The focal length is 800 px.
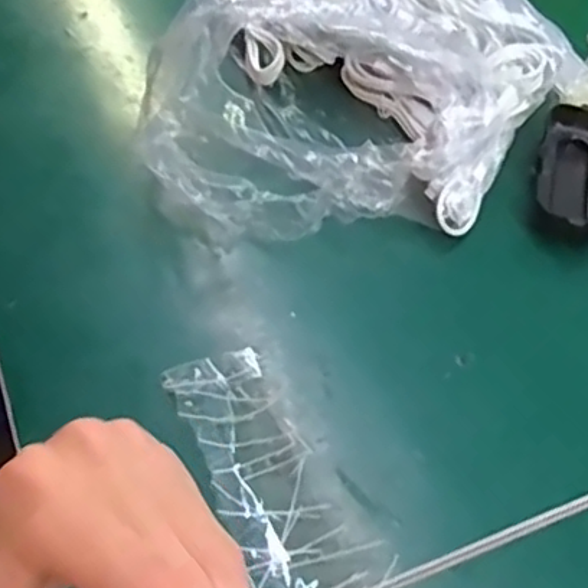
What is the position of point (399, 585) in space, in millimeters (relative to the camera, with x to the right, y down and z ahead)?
(52, 144, 401)

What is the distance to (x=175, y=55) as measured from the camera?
0.537 metres

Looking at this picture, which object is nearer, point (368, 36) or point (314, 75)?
point (368, 36)

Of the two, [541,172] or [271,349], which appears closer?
[271,349]

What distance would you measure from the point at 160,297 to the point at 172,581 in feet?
0.999

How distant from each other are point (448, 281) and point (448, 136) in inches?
3.83

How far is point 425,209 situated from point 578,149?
0.493ft

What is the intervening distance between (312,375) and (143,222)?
0.504 feet

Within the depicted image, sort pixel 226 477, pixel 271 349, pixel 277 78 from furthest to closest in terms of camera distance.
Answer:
pixel 277 78 > pixel 271 349 > pixel 226 477

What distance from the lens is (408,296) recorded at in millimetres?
533

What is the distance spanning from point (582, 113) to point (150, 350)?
35.1 cm

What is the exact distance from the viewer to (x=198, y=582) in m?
0.200

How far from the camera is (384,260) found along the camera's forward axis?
1.740 ft

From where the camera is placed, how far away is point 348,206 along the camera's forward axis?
50.5cm

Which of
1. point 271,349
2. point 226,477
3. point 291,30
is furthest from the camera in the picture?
point 291,30

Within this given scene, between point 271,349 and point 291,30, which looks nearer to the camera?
point 271,349

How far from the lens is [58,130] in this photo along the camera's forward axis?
0.556 m

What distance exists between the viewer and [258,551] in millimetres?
405

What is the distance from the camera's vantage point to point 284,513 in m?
0.416

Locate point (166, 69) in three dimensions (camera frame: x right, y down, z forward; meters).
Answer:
(-0.087, -0.154, 0.541)

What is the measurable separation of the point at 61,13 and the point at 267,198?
0.250 metres

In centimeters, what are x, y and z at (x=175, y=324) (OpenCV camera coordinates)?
(-7.1, 1.8, 47.1)

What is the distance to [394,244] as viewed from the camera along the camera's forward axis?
0.534 metres
